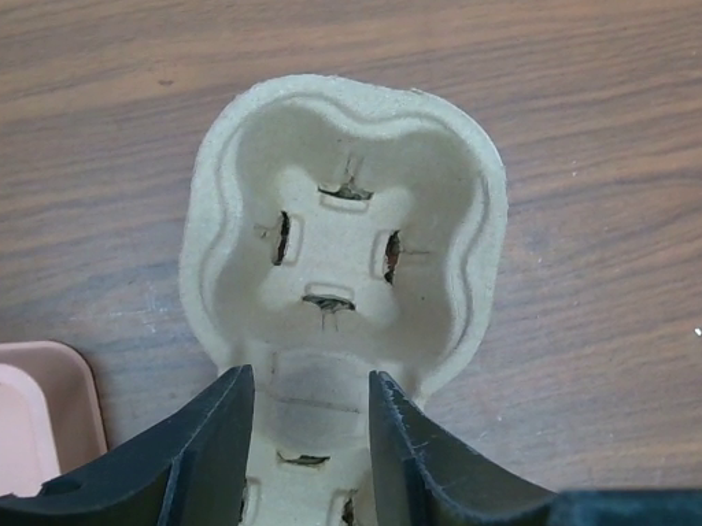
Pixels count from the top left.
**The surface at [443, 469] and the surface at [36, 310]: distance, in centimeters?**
Roughly 22.0cm

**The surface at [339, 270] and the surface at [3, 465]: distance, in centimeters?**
Roughly 16.4cm

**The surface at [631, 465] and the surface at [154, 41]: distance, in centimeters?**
Roughly 30.6cm

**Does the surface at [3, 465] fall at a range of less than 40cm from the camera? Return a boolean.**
True

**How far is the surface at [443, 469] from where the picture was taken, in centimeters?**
Roughly 8.1cm

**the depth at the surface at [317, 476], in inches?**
Roughly 8.5in

